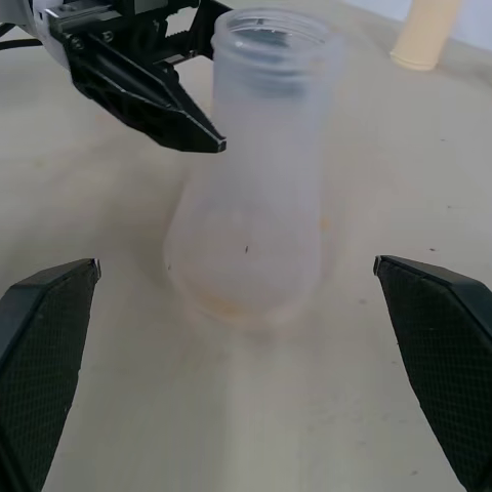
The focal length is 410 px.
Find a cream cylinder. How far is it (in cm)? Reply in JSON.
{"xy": [429, 21], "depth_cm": 49.8}
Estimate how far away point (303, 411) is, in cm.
17.4
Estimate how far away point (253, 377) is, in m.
0.185
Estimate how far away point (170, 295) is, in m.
0.214
